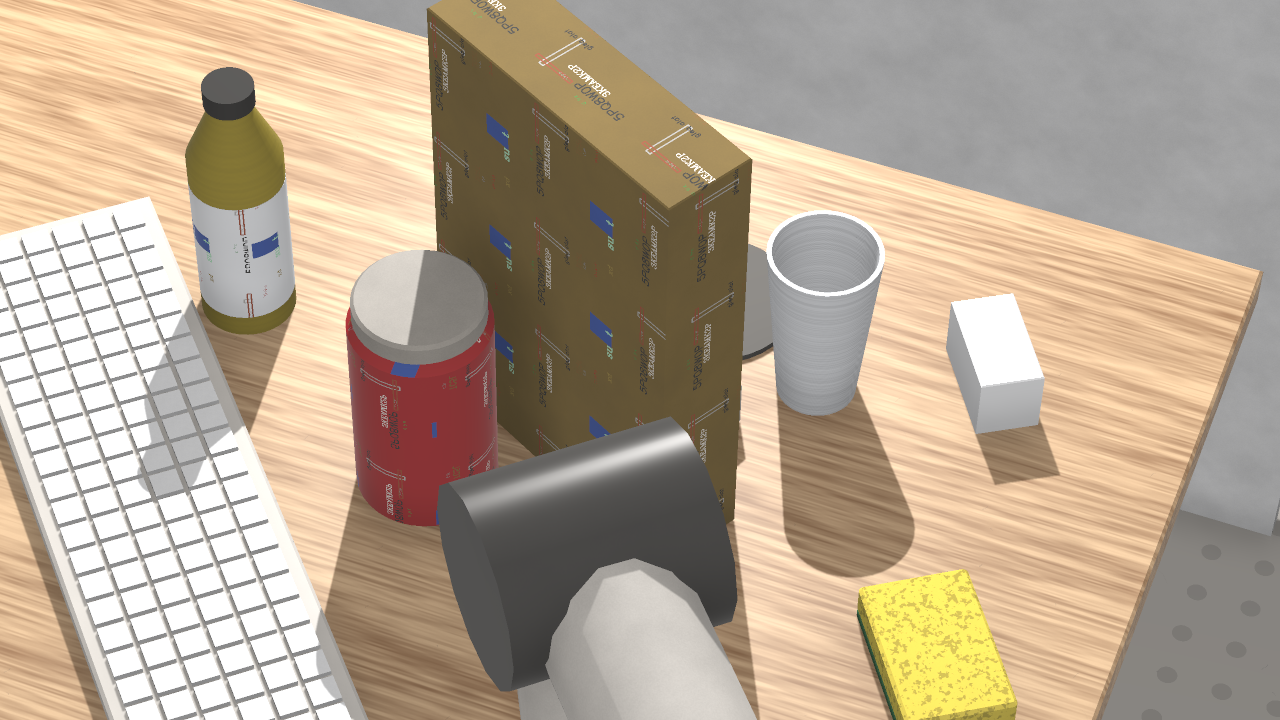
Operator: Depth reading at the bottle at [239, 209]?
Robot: 2.06 m
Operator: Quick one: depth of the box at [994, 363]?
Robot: 2.07 m
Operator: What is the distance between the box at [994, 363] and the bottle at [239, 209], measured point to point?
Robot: 0.44 m
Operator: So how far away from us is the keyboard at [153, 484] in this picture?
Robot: 2.03 m
